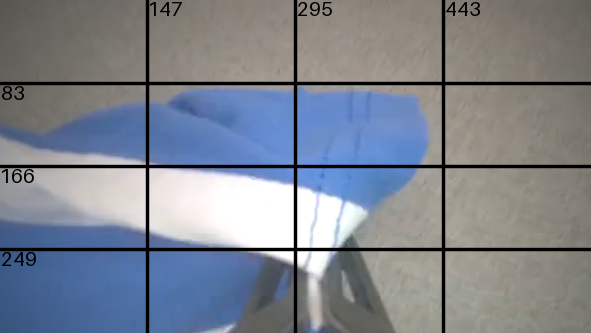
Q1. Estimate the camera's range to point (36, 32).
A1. About 25 centimeters from the camera.

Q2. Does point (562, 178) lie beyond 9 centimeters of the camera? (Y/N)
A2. Y

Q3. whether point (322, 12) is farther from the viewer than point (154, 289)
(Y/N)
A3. Y

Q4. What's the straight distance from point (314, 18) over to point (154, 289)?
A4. Approximately 16 centimeters.

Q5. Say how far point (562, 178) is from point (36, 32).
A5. 25 centimeters or so.

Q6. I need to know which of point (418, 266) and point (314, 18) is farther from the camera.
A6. Point (314, 18) is the farther one.

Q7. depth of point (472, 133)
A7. It's roughly 20 centimeters from the lens.

